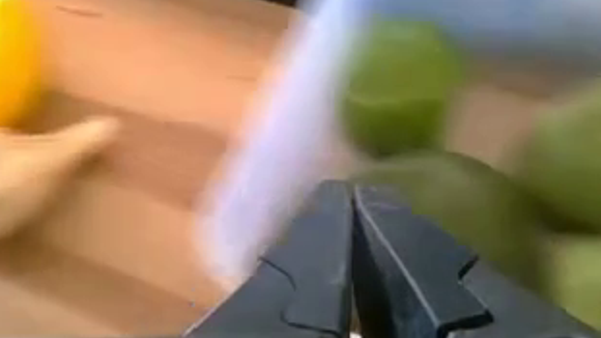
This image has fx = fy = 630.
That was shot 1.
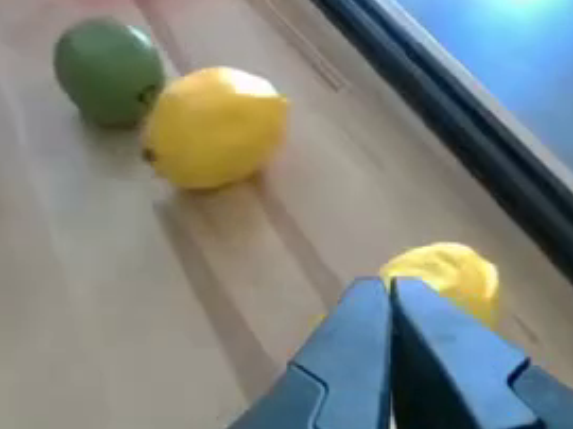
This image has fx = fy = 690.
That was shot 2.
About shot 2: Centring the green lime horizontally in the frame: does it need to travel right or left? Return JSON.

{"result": "right"}

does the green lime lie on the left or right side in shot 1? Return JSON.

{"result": "right"}

